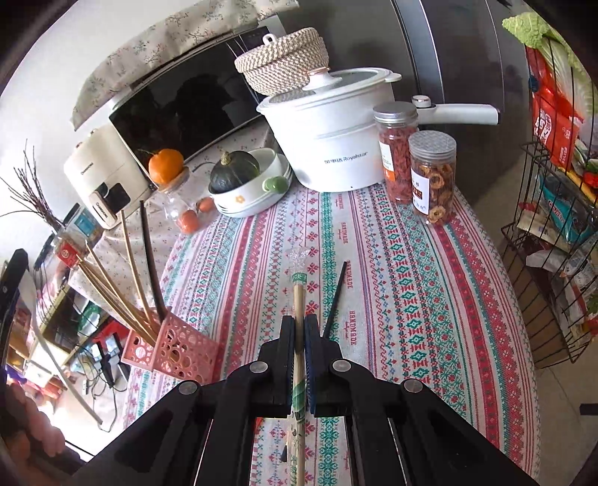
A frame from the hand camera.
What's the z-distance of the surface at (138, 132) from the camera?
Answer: It's about 15 inches away.
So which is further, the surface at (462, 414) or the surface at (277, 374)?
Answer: I'd go with the surface at (462, 414).
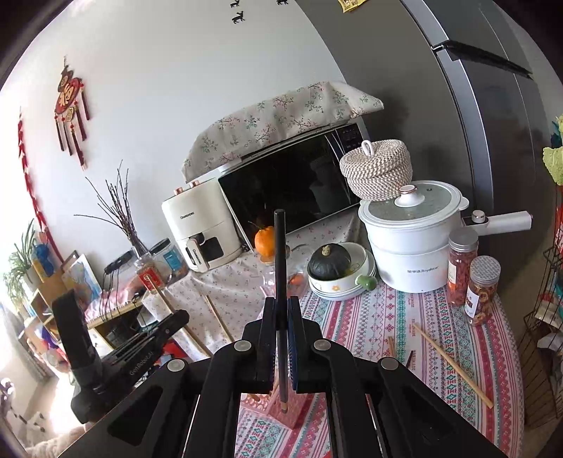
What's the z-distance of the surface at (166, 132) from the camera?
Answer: It's about 30 inches away.
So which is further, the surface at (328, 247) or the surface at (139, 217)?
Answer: I'd go with the surface at (139, 217).
